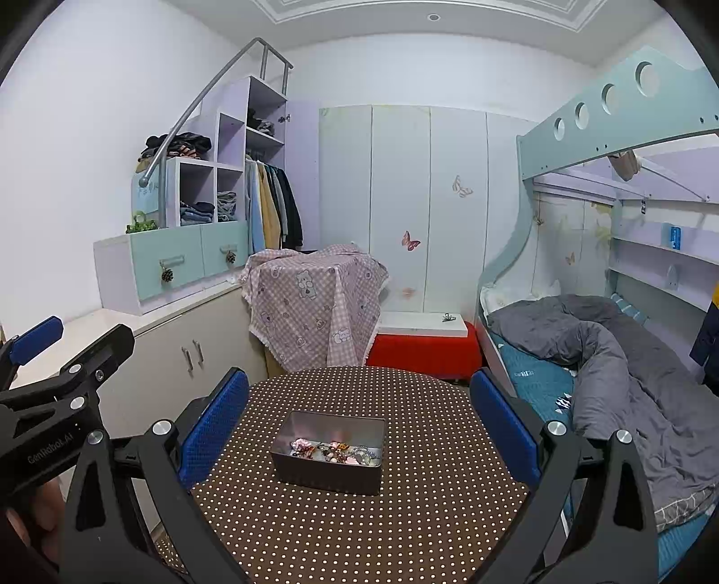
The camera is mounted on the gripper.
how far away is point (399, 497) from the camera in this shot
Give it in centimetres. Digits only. 29.0
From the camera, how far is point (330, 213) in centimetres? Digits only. 187.2
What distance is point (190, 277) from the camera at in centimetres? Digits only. 101.1
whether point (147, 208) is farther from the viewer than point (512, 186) no
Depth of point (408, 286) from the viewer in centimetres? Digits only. 190.4
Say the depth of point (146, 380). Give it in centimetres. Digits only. 67.6
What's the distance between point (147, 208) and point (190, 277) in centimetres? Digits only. 38.7
